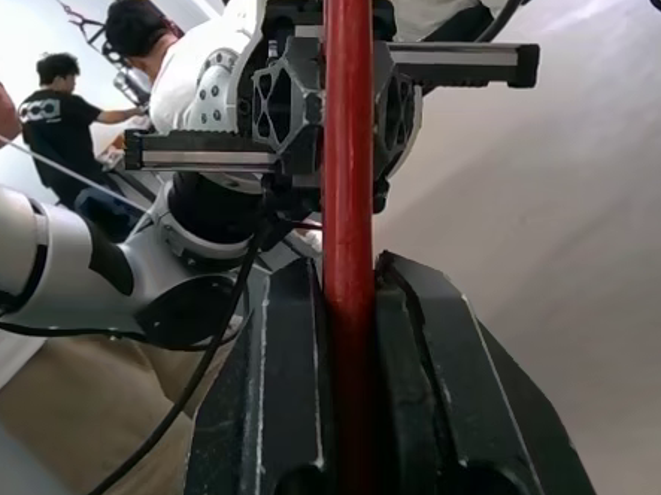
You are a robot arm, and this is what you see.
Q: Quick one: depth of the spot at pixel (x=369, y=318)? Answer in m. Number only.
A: 0.076
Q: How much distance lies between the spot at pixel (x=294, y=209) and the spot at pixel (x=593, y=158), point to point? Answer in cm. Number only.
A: 25.2
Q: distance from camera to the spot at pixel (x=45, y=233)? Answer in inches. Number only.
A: 11.2
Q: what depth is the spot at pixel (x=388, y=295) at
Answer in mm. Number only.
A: 79
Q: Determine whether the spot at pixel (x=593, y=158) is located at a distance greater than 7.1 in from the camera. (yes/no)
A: Yes.
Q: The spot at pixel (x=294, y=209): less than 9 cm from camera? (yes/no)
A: No.
